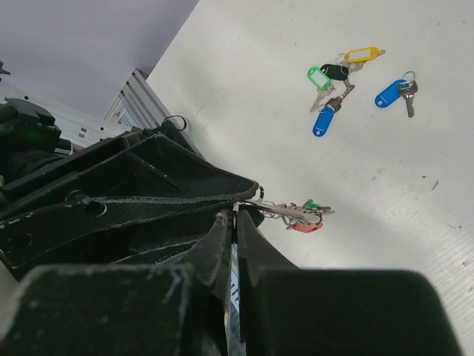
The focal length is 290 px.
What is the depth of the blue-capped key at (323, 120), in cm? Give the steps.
Actual size: about 4.8 cm
Edge pixels: (316, 135), (330, 108)
Size in the image = sqrt((330 - 316)^2 + (135 - 108)^2) = 30 px
Depth = focal length * actual size / size in the image = 290 * 4.8 / 30 = 46.4 cm
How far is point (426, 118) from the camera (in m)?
0.384
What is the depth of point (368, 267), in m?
0.400
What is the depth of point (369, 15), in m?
0.441
